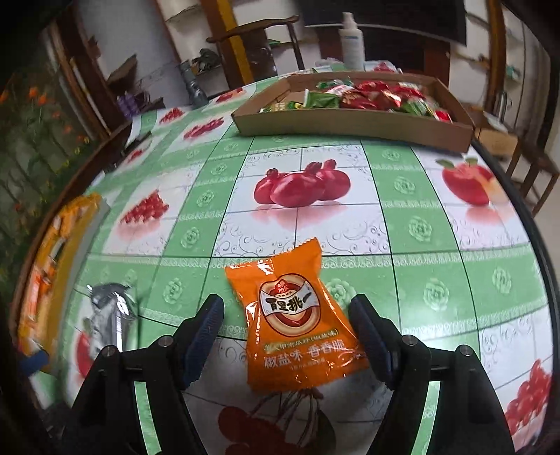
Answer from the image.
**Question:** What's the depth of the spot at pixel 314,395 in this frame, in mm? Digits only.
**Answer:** 95

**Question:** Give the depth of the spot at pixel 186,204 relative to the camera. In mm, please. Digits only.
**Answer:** 212

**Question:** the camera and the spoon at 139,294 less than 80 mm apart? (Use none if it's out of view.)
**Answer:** none

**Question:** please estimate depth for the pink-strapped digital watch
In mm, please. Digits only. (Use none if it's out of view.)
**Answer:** none

